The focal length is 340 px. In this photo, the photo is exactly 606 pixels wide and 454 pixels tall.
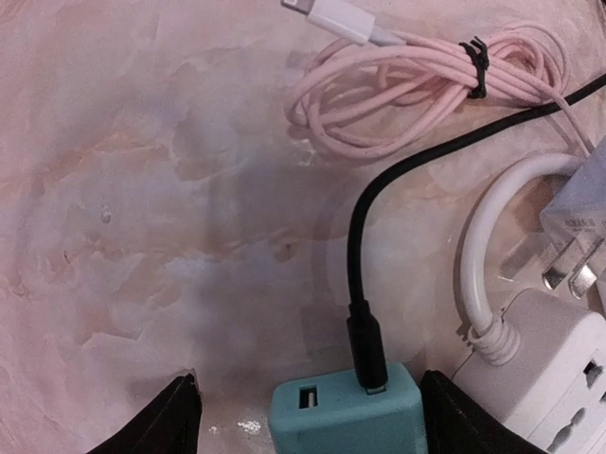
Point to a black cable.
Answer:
[355,246]

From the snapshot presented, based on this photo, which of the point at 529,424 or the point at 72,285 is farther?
the point at 72,285

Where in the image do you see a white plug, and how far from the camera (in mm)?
(573,236), 75 mm

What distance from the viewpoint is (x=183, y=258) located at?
0.309 feet

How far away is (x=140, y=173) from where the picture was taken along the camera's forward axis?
0.093m

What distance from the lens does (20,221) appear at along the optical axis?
9.4cm

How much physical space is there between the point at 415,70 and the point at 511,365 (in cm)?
9.0

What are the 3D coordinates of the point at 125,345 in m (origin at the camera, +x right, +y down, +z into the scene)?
(-0.059, 0.039, 0.096)

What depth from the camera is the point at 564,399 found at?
66 millimetres

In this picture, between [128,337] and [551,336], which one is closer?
[551,336]

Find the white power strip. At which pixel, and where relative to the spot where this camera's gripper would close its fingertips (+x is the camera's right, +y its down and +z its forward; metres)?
(559, 378), offset (0.068, -0.010, -0.029)

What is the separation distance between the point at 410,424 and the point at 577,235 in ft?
0.228

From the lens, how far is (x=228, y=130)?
92mm

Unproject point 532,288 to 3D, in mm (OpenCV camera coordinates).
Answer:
(77, 20, 94)

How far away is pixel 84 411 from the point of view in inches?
3.84

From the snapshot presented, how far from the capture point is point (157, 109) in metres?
0.092

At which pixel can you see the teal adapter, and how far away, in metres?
(346,414), 0.072 metres

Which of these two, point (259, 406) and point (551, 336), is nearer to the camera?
point (551, 336)

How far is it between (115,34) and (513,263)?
15.6cm

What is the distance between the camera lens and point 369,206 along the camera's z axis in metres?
0.091
